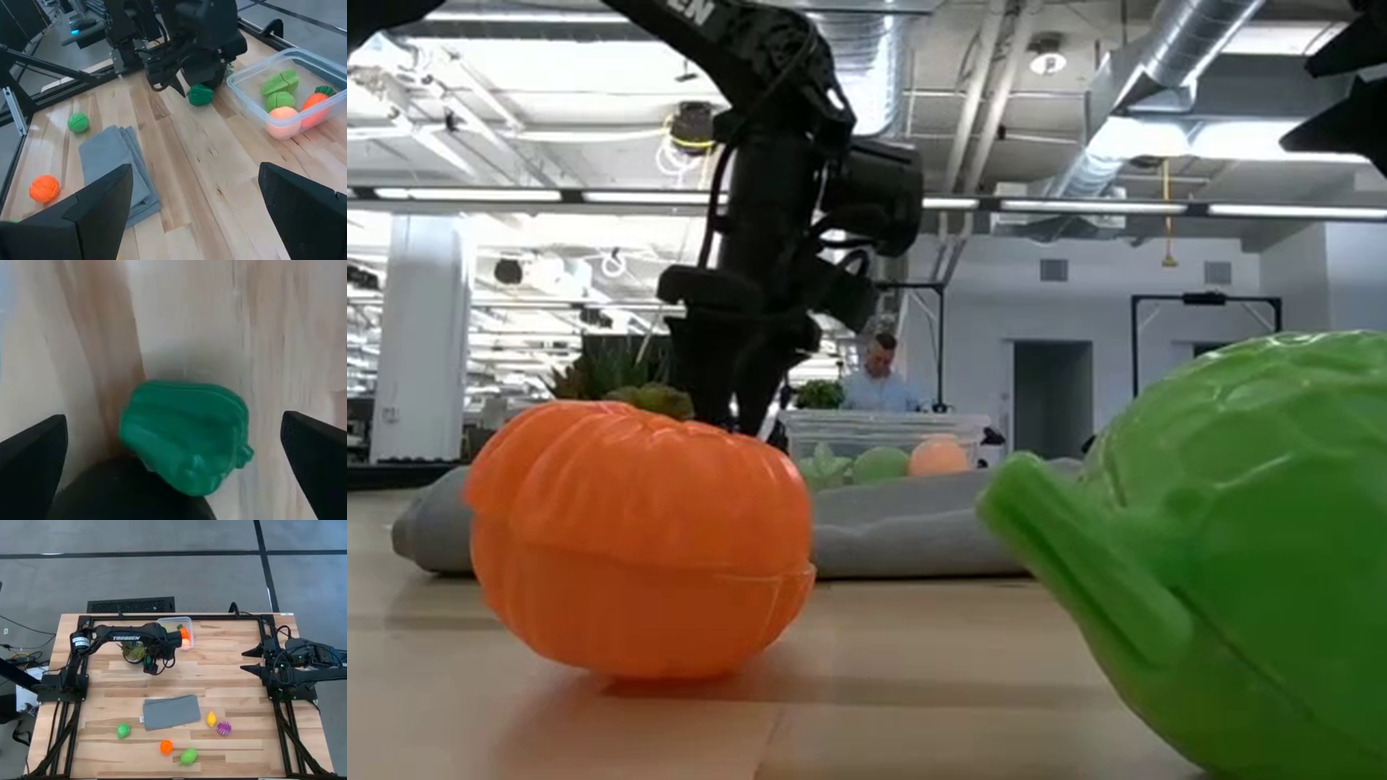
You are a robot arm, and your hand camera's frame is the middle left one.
In the real world, how wide is the dark green toy pepper at <188, 435> (cm)?
=> 5.7
At what distance from the camera does the dark green toy pepper at <188, 435> appear (cm)?
=> 12.5
